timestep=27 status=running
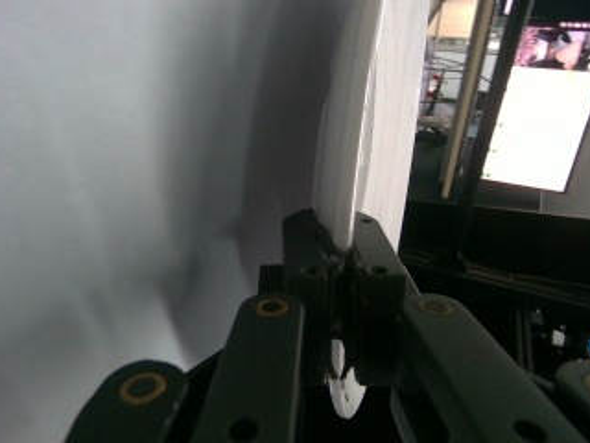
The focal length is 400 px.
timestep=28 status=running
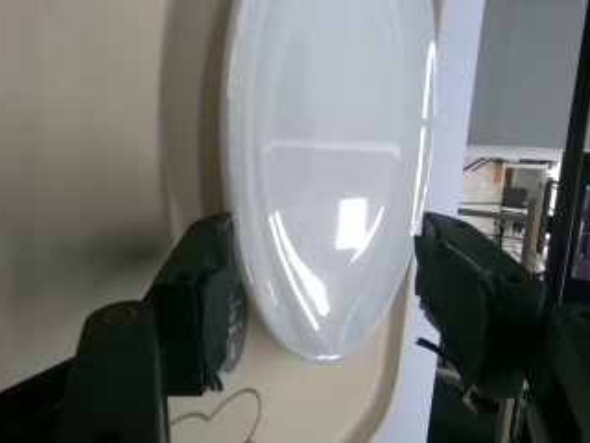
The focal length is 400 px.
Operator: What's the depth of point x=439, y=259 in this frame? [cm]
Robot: 9 centimeters
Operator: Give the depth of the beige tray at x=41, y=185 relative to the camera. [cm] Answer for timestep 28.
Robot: 9 centimeters
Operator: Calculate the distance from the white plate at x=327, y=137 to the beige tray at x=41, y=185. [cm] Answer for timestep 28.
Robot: 11 centimeters
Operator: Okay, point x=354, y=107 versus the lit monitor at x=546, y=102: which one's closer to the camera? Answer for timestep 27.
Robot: point x=354, y=107
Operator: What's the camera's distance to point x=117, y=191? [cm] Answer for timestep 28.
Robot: 10 centimeters
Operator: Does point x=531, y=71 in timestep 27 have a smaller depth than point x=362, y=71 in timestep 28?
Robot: no
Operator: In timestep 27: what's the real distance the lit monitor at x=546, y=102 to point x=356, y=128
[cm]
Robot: 190 centimeters
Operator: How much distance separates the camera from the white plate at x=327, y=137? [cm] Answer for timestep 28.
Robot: 17 centimeters
